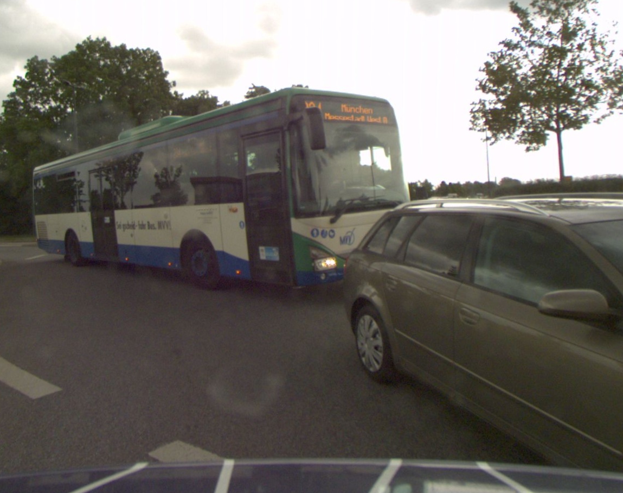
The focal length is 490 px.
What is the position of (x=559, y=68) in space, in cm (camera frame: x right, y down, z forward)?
(782, -583, 1725)

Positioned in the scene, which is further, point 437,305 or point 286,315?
point 286,315

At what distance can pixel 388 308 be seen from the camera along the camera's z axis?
3.64 m

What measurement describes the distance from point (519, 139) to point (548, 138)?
4.54ft

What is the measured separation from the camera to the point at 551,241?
2974 mm

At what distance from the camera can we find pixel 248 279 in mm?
7307

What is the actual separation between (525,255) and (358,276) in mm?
1753

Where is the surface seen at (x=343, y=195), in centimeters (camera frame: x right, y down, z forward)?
(48, -90, 868)

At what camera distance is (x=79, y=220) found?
1164 cm

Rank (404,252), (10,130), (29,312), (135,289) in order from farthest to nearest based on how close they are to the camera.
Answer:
(10,130), (135,289), (29,312), (404,252)

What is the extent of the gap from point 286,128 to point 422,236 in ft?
10.4

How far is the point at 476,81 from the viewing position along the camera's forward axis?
2048 cm

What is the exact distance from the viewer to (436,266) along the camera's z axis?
397 centimetres

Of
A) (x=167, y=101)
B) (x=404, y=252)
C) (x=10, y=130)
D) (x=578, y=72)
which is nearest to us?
(x=404, y=252)

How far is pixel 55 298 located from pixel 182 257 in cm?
263

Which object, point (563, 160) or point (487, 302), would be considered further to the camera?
point (563, 160)

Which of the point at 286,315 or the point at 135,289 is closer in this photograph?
the point at 286,315

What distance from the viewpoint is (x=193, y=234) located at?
8152mm

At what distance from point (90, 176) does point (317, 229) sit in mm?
7018

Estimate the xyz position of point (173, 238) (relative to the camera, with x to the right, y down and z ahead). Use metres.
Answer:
(-2.54, -0.14, 8.61)

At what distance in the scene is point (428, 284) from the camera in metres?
4.02

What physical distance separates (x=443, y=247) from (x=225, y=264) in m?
4.66

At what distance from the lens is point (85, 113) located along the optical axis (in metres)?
40.5
